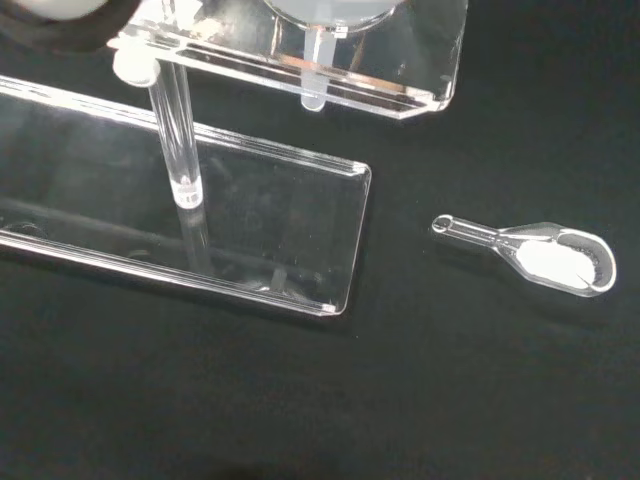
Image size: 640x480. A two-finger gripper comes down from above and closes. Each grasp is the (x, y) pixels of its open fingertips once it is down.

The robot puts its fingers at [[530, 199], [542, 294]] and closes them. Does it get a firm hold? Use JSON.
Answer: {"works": true}

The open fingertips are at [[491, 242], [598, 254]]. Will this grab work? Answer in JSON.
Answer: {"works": false, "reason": "too_narrow"}

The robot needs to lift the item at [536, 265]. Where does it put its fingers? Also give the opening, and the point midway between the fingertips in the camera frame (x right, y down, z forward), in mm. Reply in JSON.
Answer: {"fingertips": [[525, 279], [546, 217]], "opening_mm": 44, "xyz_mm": [125, 4, 360]}

